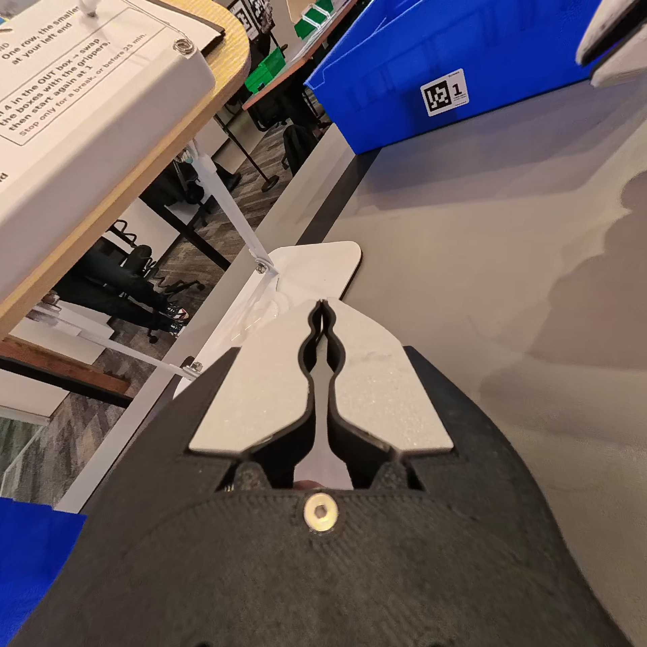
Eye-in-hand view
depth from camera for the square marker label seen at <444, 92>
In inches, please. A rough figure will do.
Approximately 10 inches
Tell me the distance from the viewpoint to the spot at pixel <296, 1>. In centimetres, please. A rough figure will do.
Approximately 181 centimetres
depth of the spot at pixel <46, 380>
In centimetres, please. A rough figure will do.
Approximately 132 centimetres
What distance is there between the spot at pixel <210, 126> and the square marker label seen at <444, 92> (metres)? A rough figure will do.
Approximately 5.22 metres
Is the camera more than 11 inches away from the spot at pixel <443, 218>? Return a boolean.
False
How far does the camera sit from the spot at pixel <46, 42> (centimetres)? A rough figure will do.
Approximately 17 centimetres
